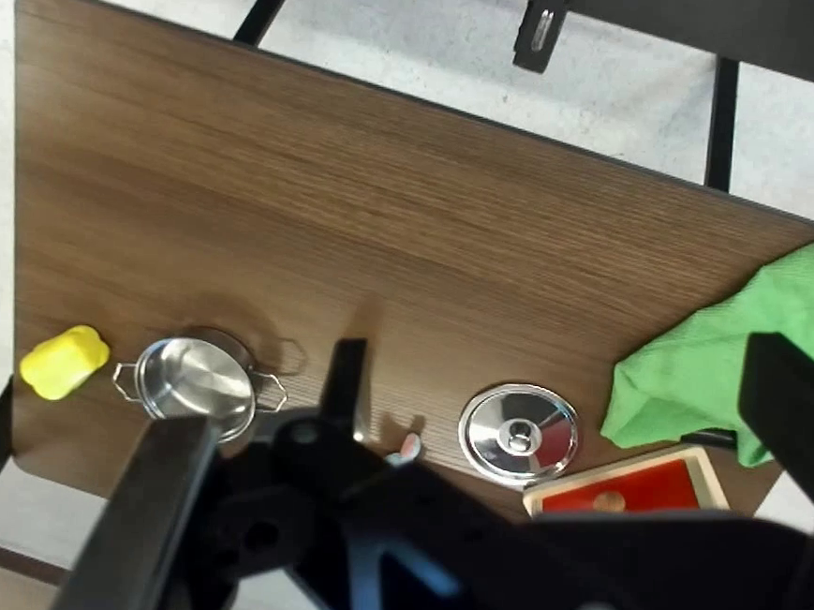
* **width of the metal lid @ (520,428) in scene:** 3.7 inches
